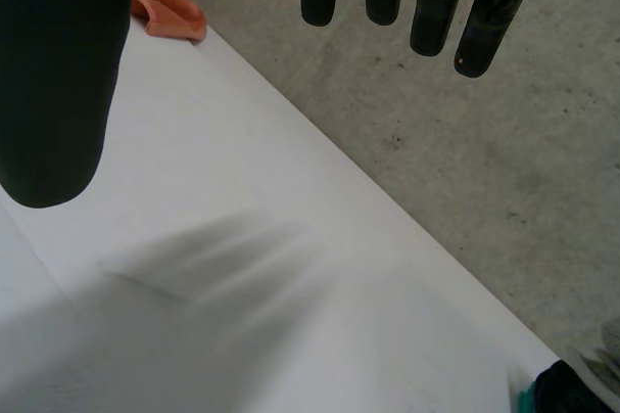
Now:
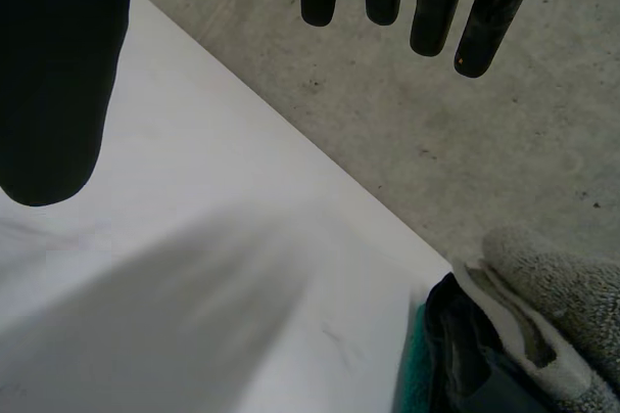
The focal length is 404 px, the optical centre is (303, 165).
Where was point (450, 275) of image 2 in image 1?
[562, 363]
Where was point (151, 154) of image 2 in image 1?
[258, 214]
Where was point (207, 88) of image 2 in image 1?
[296, 142]
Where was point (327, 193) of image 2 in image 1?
[412, 255]
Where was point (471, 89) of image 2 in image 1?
[566, 152]
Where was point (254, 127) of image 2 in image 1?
[340, 182]
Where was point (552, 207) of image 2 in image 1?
out of view
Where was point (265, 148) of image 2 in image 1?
[352, 206]
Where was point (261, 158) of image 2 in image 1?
[350, 217]
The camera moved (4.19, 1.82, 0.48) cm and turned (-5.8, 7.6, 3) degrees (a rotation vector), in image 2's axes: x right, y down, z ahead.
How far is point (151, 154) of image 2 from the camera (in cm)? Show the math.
Same point in image 1: (258, 214)
Lens distortion: small
Without the rotation = (258, 214) rotated by (5.8, -7.6, -3) degrees = (205, 177)
Disparity in x = 205 − 151 = 54 px
Pixels from centre = 205 − 303 = -98 px
Depth = (focal length × move right − pixels from centre × move ahead) ÷ disparity = (404 × 4.19 − (-98) × 0.48) ÷ 54 = (1692.76 − (-47.04)) ÷ 54 = 1739.8 ÷ 54 = 32.2 cm
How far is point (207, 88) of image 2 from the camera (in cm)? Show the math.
Same point in image 1: (296, 142)
Lens distortion: small
Without the rotation = (296, 142) rotated by (5.8, -7.6, -3) degrees = (239, 102)
Disparity in x = 239 − 207 = 32 px
Pixels from centre = 239 − 303 = -64 px
Depth = (focal length × move right − pixels from centre × move ahead) ÷ disparity = (404 × 4.19 − (-64) × 0.48) ÷ 32 = (1692.76 − (-30.72)) ÷ 32 = 1723.48 ÷ 32 = 53.9 cm
